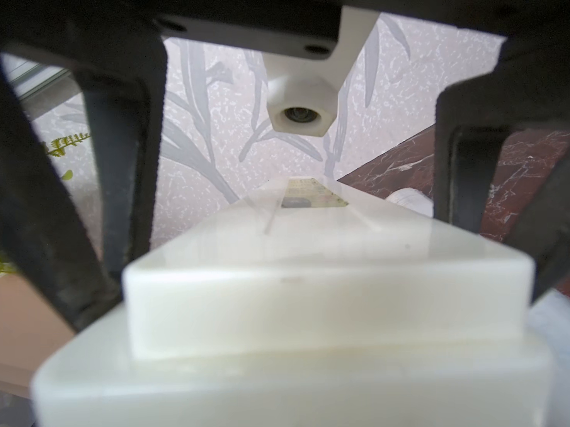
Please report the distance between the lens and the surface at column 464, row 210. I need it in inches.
3
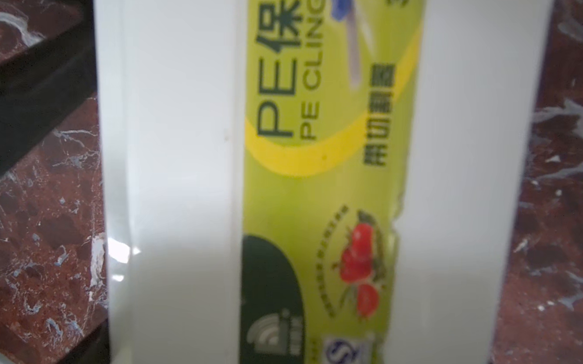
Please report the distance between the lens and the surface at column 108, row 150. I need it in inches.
2
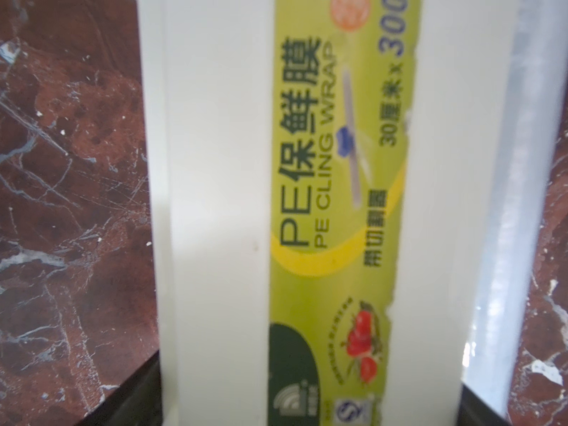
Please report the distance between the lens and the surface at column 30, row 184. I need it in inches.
6
